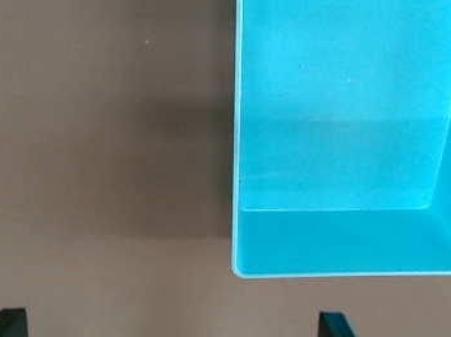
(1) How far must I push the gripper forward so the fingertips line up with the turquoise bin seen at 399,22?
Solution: 31.7 cm or so.
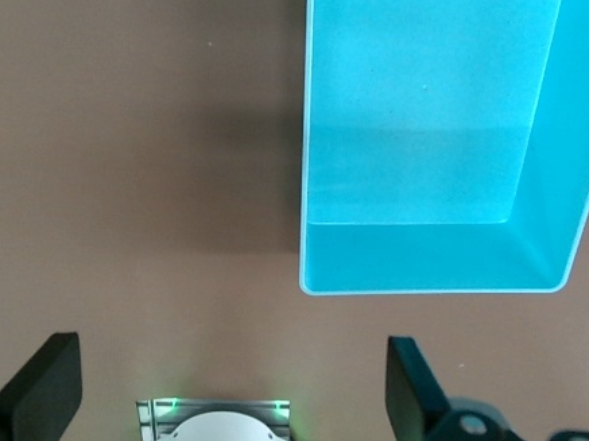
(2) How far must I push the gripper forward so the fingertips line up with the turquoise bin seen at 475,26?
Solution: 31.6 cm or so.
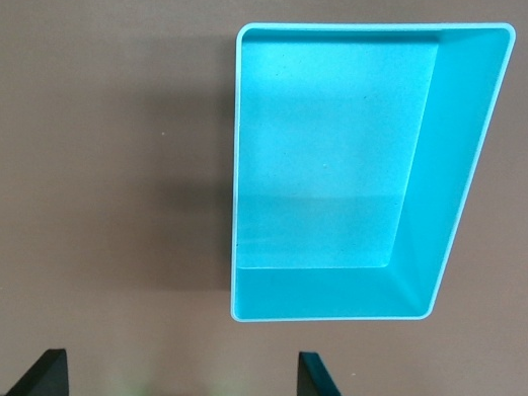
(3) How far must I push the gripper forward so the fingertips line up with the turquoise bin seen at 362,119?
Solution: 31.7 cm or so.
